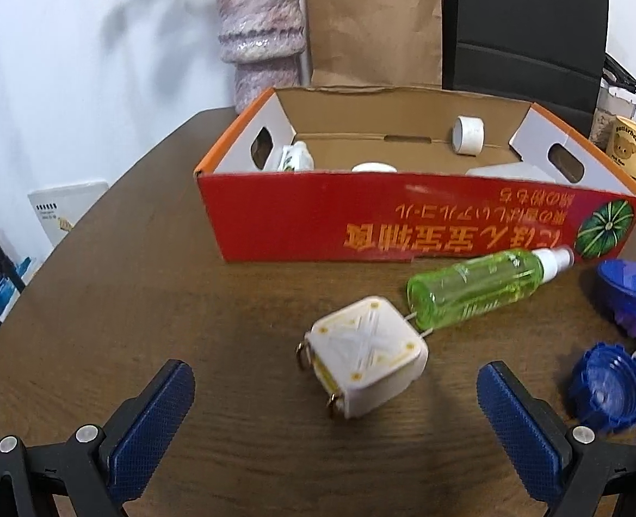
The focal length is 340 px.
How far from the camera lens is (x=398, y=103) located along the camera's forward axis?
35.0 cm

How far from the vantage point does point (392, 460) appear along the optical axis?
126 mm

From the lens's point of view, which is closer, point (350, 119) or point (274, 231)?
point (274, 231)

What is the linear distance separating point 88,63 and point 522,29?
2.703 feet

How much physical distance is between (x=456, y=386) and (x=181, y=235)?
0.751ft

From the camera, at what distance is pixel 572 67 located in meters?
0.328

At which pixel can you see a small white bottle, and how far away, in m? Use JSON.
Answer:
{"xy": [295, 159], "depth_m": 0.284}

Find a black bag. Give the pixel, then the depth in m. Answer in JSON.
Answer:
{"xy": [522, 28], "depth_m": 0.319}

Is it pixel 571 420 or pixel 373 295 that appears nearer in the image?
pixel 571 420

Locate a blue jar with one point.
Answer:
[634,295]

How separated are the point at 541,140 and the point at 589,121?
0.206m

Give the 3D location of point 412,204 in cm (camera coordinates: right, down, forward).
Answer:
(5.4, -3.1, 18.6)

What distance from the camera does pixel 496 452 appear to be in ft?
0.395

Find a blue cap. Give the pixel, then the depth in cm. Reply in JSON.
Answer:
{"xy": [606, 393], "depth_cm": 11.1}

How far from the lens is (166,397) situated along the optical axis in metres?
0.085

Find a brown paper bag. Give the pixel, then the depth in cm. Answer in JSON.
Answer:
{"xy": [372, 23], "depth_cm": 39.8}

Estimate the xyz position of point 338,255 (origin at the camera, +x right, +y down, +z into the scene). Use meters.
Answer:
(0.013, -0.002, 0.219)

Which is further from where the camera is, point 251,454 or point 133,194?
point 133,194

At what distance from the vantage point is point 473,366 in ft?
0.516

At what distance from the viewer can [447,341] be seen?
0.171 metres

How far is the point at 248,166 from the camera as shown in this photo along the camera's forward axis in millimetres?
249

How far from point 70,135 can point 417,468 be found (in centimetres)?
94.3

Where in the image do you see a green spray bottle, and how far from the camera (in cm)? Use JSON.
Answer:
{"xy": [479, 287], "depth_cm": 16.4}
